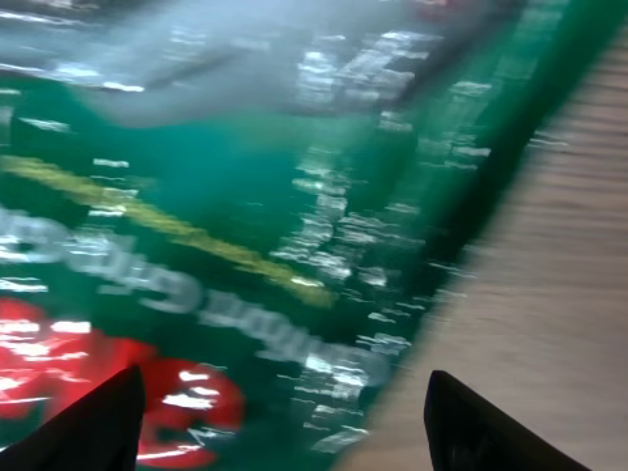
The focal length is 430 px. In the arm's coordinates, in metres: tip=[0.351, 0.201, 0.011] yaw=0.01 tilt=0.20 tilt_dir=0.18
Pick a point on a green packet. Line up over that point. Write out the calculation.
Green packet: at (226, 247)
Spot straight below the gripper: (275, 356)
Error right in the image ≈ -0.010 m
Error up in the image ≈ 0.031 m
Image right, in the arm's axes = (cos(yaw), sin(yaw)) = (cos(0.01), sin(0.01)) = (1.000, 0.010)
Image up, in the arm's axes = (-sin(yaw), cos(yaw)) = (-0.010, 1.000)
Move = error right × image right + error up × image up = -0.010 × (1.000, 0.010) + 0.031 × (-0.010, 1.000) = (-0.010, 0.031) m
Goal = tip + move = (0.351, 0.201) + (-0.010, 0.031) = (0.341, 0.232) m
Length of the move = √((-0.010)² + 0.031²) = 0.033 m
Lined up already (within 0.02 m)? 0.033 ≥ 0.02, so no
